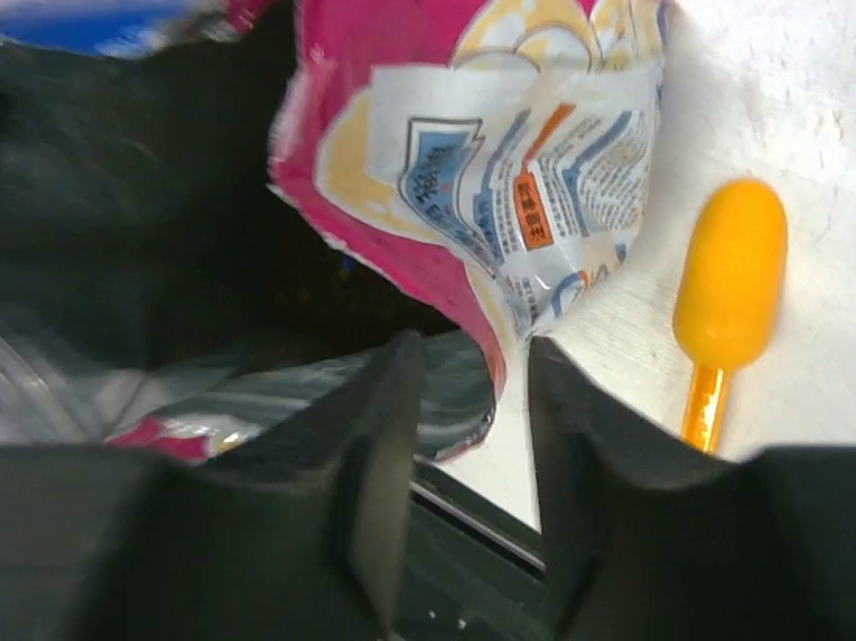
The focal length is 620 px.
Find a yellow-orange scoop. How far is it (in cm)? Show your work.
Position in the image: (733, 268)
Endpoints: (677, 303), (773, 325)
Size in pixels = √((773 - 677)² + (325 - 303)²) = 98 px
Real size ≈ 5.6 cm
Distance = focal length × real size / size in pixels = 620 × 5.6 / 98 = 35.4 cm
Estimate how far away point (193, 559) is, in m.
0.036
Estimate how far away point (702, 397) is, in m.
0.388
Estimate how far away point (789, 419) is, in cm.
38.7
